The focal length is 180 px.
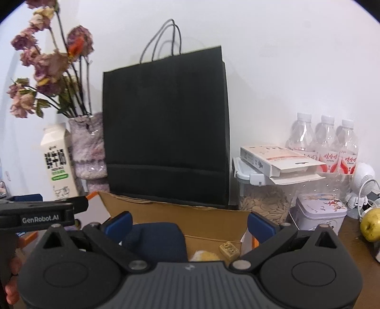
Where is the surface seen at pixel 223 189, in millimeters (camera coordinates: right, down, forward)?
(53, 30, 284)

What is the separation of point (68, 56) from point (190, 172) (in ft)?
0.91

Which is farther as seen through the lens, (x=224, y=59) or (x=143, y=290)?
(x=224, y=59)

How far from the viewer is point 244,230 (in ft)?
0.89

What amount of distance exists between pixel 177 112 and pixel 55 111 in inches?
21.11

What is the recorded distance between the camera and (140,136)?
309 mm

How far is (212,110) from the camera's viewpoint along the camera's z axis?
0.25 metres

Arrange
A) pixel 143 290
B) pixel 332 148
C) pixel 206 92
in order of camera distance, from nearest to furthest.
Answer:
pixel 143 290, pixel 206 92, pixel 332 148

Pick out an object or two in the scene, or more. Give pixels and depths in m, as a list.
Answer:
- tan block (229, 249): 0.266 m

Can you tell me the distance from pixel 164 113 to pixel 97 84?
29.6 cm

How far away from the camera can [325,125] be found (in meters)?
0.29

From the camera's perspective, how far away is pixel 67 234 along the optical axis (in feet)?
0.22

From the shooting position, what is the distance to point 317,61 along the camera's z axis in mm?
258

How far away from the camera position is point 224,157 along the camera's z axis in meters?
0.27

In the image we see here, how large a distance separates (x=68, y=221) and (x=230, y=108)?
0.35 meters

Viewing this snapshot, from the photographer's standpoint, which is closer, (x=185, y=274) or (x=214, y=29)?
(x=185, y=274)

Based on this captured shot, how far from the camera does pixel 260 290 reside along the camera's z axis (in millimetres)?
42

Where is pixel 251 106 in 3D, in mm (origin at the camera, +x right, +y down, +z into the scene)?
(130, -137, 343)
